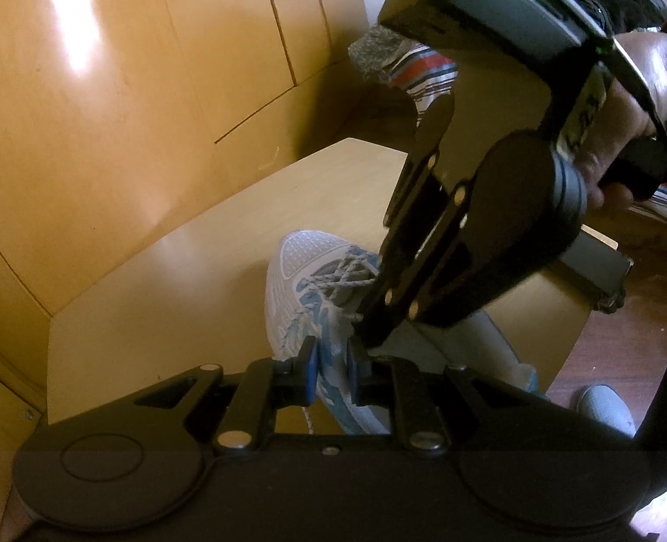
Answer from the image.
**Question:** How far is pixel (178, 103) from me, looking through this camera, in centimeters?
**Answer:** 43.9 cm

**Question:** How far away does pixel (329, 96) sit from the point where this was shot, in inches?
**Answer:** 40.0 in

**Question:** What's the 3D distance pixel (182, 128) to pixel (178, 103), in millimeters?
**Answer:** 45 mm

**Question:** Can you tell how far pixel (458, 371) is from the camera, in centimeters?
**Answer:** 8.7 cm

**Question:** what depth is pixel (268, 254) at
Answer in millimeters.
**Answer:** 379 mm

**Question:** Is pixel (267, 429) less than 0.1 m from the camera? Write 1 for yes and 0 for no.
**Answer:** 1

